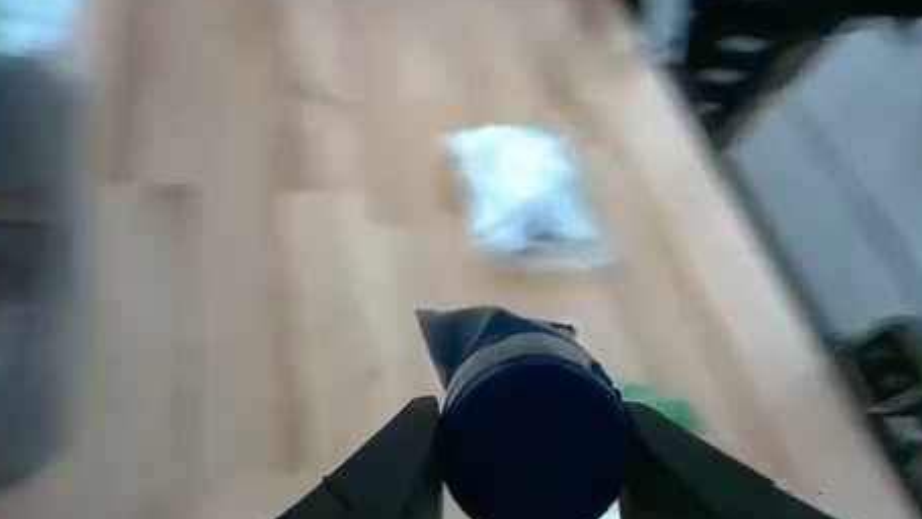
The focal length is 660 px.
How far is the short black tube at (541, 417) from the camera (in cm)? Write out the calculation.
Physical span ≈ 2.7 cm
Edge pixels: (441, 432), (625, 405)
Apparent span = √((625 − 441)² + (432 − 405)²) = 186 px
Depth = focal length × physical span ÷ apparent span = 660 × 2.7 ÷ 186 = 9.6 cm
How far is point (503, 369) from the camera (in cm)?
9.4
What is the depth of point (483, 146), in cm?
38.9
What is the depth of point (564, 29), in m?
0.539
